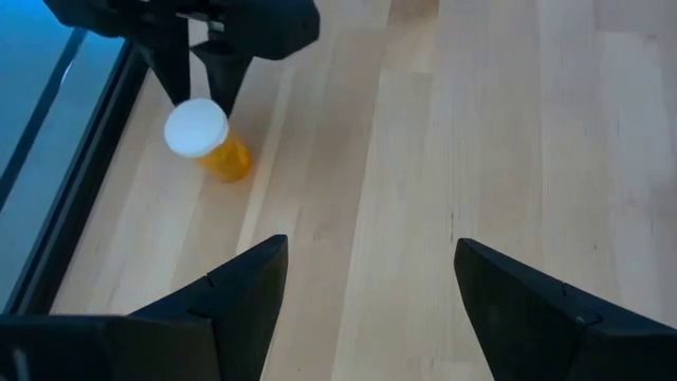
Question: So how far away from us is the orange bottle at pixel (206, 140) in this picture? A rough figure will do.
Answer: Around 0.24m.

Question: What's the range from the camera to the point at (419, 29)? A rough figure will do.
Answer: Around 0.33m.

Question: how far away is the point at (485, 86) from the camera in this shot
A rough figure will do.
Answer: Around 0.30m.

